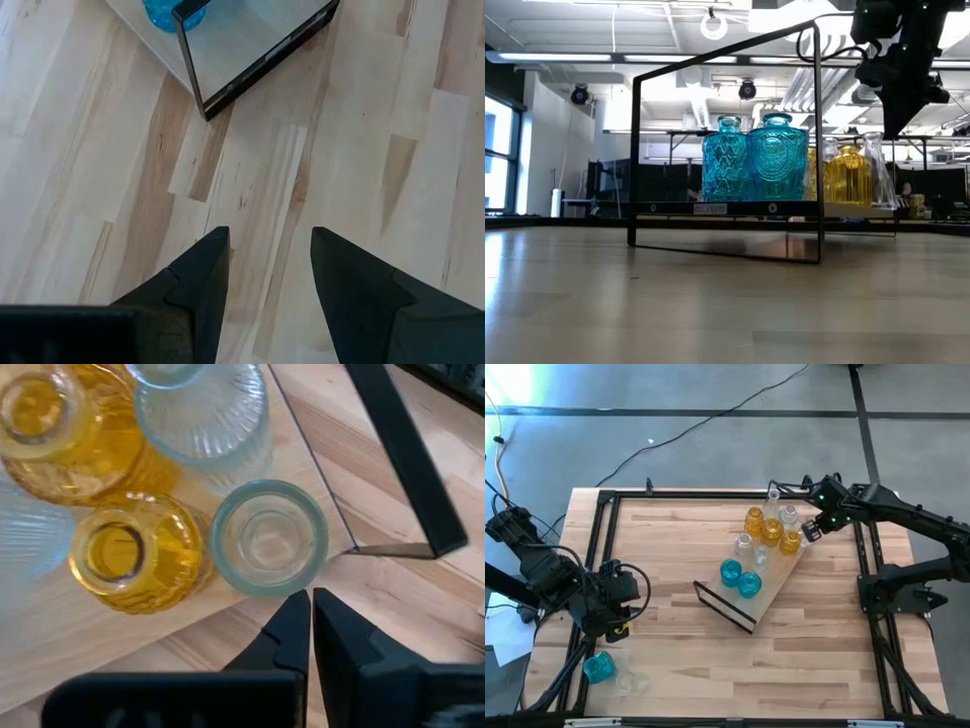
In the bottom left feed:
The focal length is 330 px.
**How far back from the lens is the point at (195, 636)?
(A) 14.0 cm
(B) 28.0 cm**
B

**The point at (169, 396) — depth?
(A) 20.1 cm
(B) 31.2 cm
(C) 12.9 cm**
C

**Are the camera and the point at (328, 459) separated by more than 10 cm?
(A) Yes
(B) No**
A

**Work out how far the point at (16, 524) is from the camera's viewpoint.
(A) 46.7 cm
(B) 86.8 cm
(C) 25.1 cm**
C

**Report the depth value at the point at (44, 625).
(A) 38.3 cm
(B) 24.8 cm**
B

**Say whether the point at (466, 426) is located less than 10 cm from the camera that shot this.
(A) Yes
(B) No**
B

**Along the viewing direction, how far away is the point at (299, 468)?
(A) 11.8 cm
(B) 43.7 cm
(C) 6.1 cm
(D) 22.7 cm**
D

